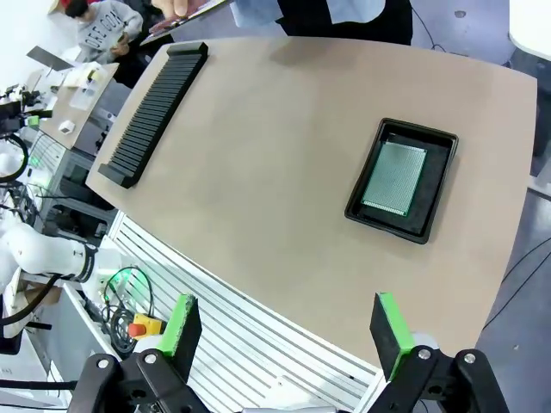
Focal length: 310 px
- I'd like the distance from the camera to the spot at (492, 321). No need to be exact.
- By my estimate, the spot at (492, 321) is 93cm from the camera.
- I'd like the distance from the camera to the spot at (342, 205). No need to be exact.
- By my estimate, the spot at (342, 205) is 52cm from the camera.
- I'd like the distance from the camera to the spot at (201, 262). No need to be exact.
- By my estimate, the spot at (201, 262) is 63cm from the camera.
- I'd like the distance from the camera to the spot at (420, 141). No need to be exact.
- By my estimate, the spot at (420, 141) is 48cm from the camera.
